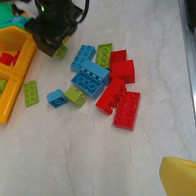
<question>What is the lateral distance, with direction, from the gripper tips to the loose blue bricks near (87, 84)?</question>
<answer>2.5 cm to the right</answer>
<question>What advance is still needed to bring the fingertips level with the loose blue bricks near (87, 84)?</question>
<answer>~25.7 cm</answer>
